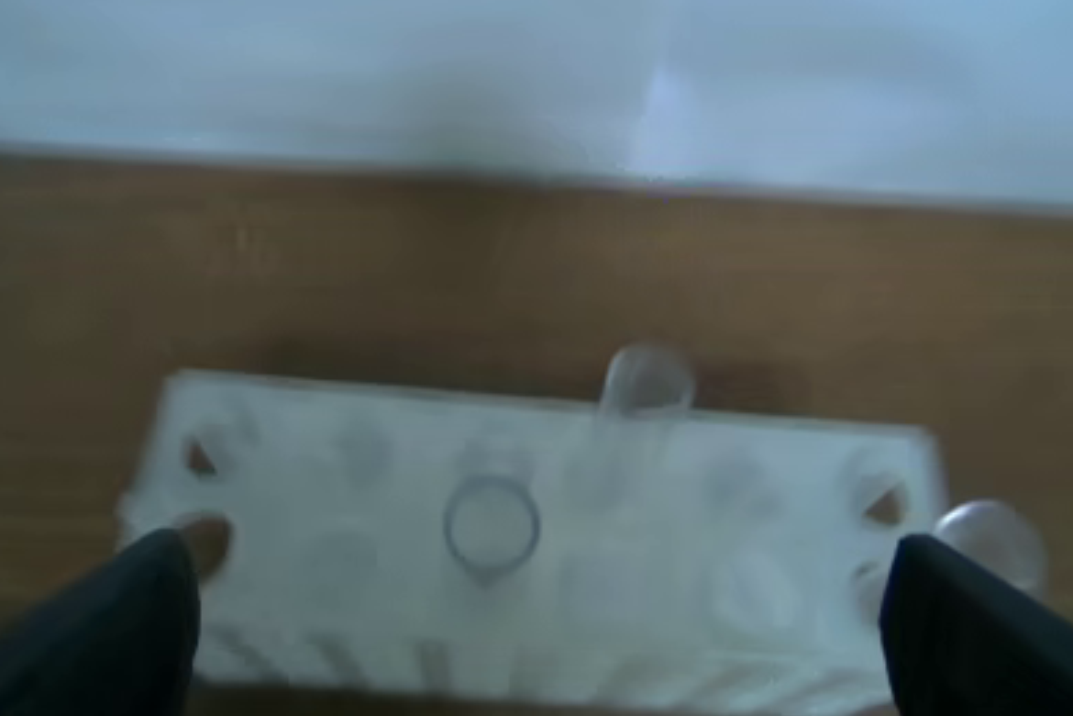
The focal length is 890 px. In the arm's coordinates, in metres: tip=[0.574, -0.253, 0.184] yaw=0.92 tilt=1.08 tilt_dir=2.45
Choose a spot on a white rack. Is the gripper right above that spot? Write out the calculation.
White rack: at (306, 464)
Spot straight below the gripper: below the picture
Offset right in the picture ≈ -0.047 m
Offset up in the picture ≈ 0.050 m
Picture right, in the arm's axes = (cos(yaw), sin(yaw)) = (cos(0.92), sin(0.92)) = (0.606, 0.796)
Picture up, in the arm's axes = (-sin(yaw), cos(yaw)) = (-0.796, 0.606)
Move = offset right * picture right + offset up * picture up = -0.047 * (0.606, 0.796) + 0.050 * (-0.796, 0.606) = (-0.068, -0.007) m
New position = tip + move = (0.574, -0.253) + (-0.068, -0.007) = (0.506, -0.260) m
Length of the move = sqrt((-0.068)^2 + (-0.007)^2) = 0.068 m
Lined up (within 0.02 m)? 0.068 >= 0.02, so no
